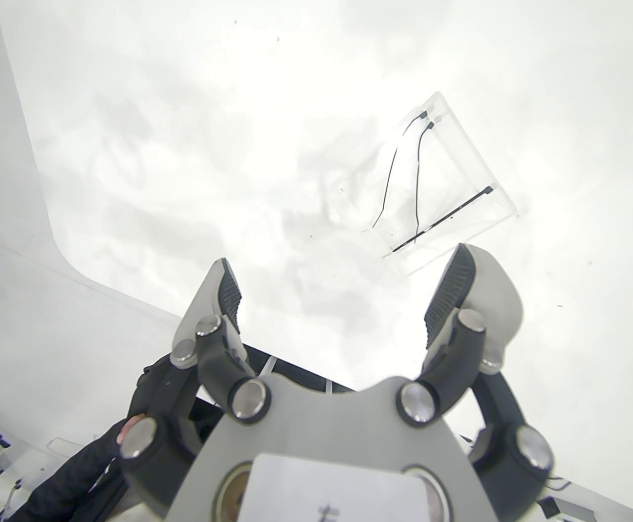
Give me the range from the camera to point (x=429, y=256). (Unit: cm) It's 20.7 cm away.
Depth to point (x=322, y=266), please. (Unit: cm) Looks like 23.1 cm.
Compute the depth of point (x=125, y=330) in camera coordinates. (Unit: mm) 1482 mm from the camera.
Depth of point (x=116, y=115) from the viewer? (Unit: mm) About 202 mm.
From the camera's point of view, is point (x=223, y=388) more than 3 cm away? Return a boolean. True
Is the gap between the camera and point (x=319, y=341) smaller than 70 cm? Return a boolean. True
